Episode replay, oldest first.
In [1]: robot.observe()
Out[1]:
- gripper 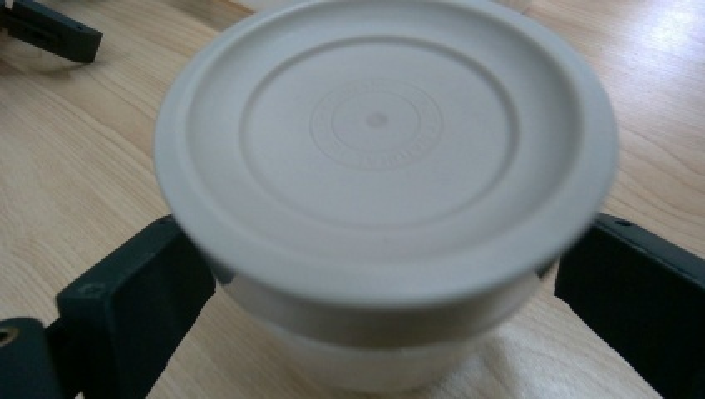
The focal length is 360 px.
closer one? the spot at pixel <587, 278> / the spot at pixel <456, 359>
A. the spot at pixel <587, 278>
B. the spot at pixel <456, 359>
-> A. the spot at pixel <587, 278>
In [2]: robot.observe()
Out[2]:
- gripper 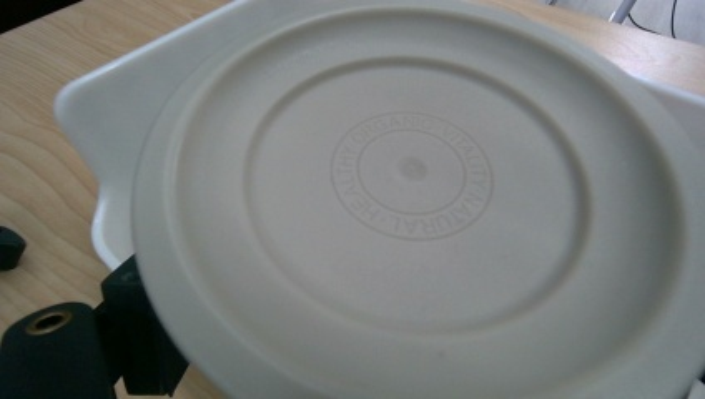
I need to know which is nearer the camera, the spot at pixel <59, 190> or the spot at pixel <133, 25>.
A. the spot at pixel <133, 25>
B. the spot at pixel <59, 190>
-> B. the spot at pixel <59, 190>
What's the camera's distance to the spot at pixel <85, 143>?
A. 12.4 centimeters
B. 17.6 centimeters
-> A. 12.4 centimeters
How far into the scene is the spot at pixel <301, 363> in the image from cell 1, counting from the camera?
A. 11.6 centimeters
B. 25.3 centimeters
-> A. 11.6 centimeters
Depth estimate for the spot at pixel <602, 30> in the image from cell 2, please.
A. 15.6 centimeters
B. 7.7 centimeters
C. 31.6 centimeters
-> C. 31.6 centimeters
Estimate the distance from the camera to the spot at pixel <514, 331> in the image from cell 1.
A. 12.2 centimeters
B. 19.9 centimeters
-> A. 12.2 centimeters
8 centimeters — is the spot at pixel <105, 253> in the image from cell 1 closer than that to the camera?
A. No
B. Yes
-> A. No
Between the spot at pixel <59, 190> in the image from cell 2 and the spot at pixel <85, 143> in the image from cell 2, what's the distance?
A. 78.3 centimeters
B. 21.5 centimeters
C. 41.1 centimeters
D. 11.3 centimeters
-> D. 11.3 centimeters
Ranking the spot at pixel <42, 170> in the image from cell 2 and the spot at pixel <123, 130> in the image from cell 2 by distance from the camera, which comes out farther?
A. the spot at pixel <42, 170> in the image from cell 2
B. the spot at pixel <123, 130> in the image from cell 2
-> A. the spot at pixel <42, 170> in the image from cell 2
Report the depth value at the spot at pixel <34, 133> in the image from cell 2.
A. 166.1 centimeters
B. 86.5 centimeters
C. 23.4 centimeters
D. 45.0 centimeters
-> C. 23.4 centimeters
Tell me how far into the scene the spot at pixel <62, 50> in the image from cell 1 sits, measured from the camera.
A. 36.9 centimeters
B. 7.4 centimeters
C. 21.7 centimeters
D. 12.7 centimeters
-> C. 21.7 centimeters
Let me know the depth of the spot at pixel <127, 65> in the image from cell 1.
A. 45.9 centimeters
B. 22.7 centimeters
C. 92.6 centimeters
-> B. 22.7 centimeters
